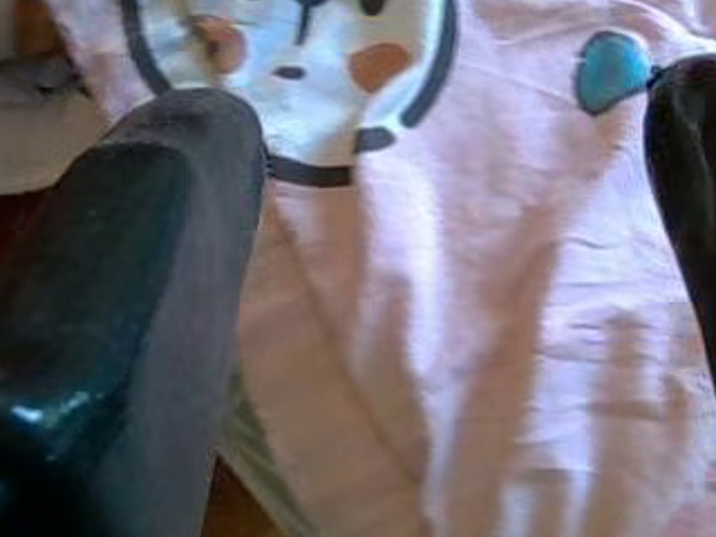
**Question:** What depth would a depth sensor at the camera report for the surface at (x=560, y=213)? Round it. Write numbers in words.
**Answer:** Thirty-five centimetres

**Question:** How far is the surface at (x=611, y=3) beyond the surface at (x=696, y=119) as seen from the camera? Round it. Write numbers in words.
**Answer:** Thirty-one centimetres

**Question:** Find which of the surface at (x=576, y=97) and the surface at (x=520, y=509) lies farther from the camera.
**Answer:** The surface at (x=576, y=97)

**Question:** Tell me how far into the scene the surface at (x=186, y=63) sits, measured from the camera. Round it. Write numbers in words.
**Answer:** Forty centimetres

